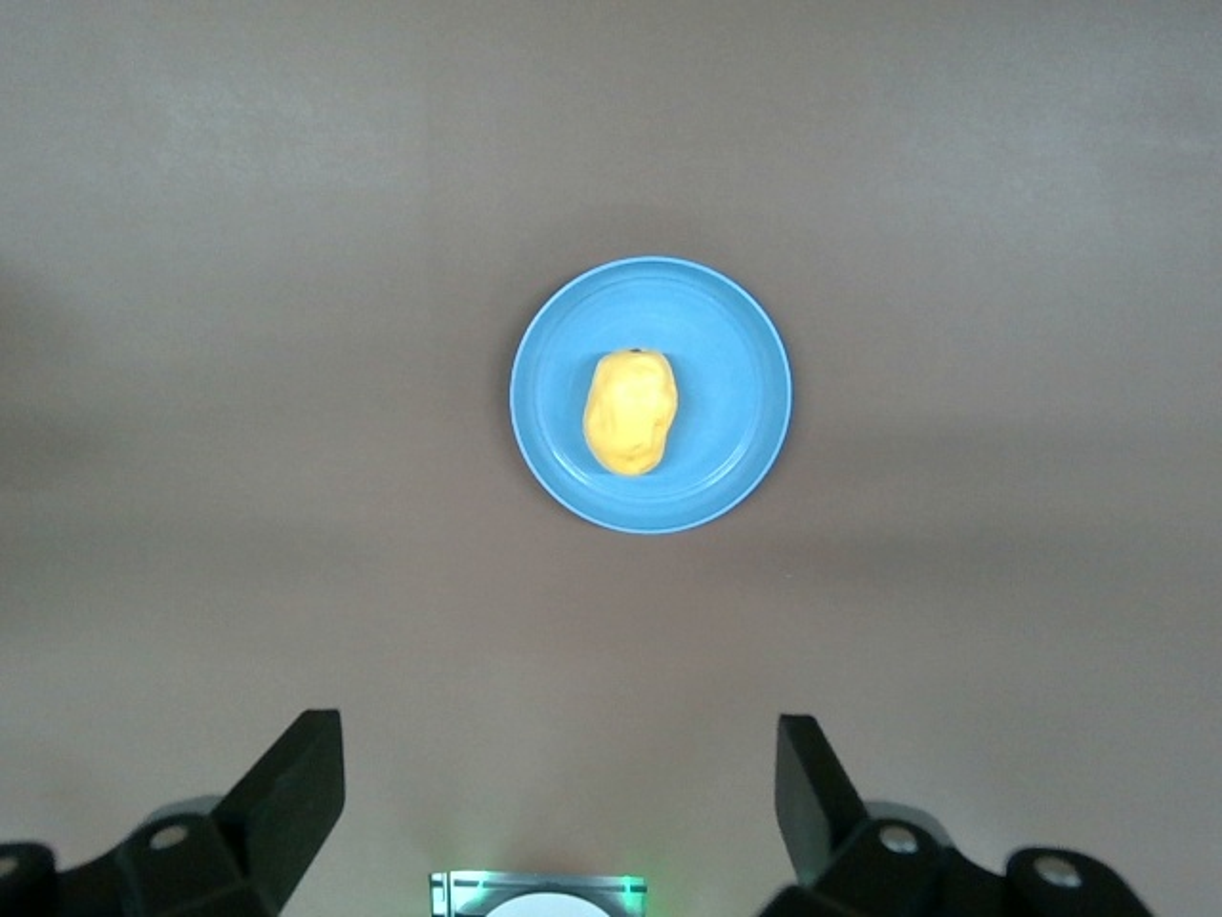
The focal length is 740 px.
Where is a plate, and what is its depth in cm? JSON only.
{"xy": [736, 411], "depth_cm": 54.3}
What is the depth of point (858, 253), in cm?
51.6
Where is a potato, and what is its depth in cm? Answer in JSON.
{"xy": [631, 411], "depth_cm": 50.5}
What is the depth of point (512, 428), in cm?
55.2
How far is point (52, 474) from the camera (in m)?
0.562
